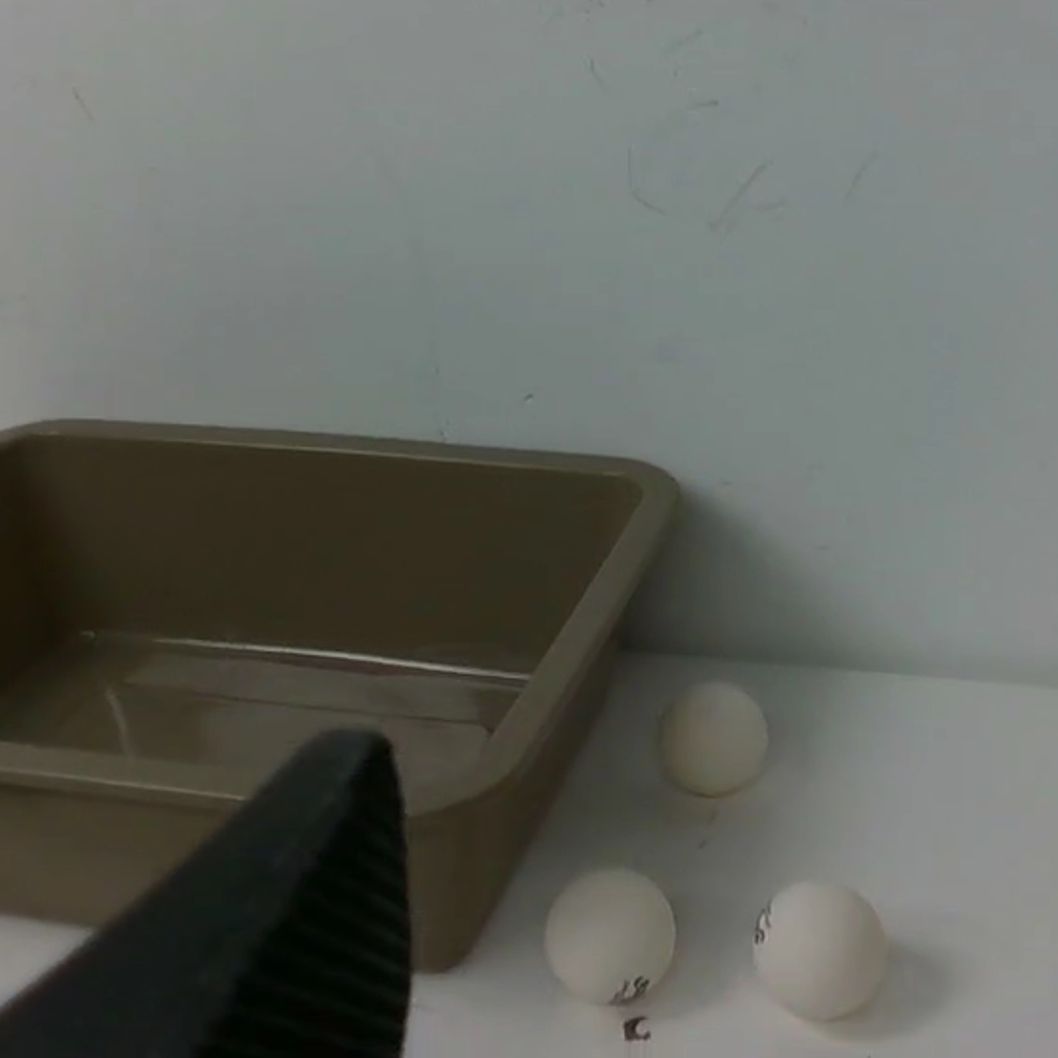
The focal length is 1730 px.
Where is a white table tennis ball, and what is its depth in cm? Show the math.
Location: (612, 917)
Edges: (545, 937), (675, 937)
Apparent span = 675 - 545 = 130 px
True span ≈ 3.9 cm
Distance = focal length × true span / apparent span = 1730 × 3.9 / 130 = 51.9 cm
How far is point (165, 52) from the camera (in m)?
0.661
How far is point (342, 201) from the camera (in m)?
0.671
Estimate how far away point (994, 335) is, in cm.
63.4
